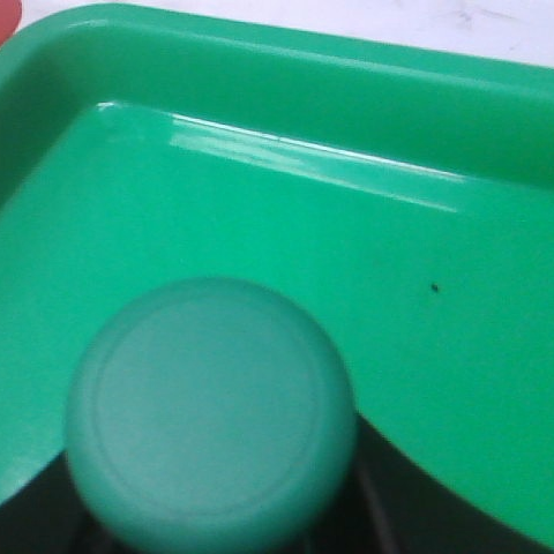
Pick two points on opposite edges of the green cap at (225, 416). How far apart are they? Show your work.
True size ≈ 3.7 cm
Endpoints: (68, 416), (354, 416)
Apparent size = 354 − 68 = 286 px
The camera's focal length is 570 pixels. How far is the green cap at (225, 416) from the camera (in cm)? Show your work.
Distance = focal length × true size / apparent size = 570 × 3.7 / 286 = 7.4 cm
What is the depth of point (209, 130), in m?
0.21
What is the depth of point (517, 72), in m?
0.17
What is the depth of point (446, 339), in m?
0.16
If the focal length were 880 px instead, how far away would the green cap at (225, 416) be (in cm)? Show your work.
Distance = focal length × true size / apparent size = 880 × 3.7 / 286 = 11.4 cm
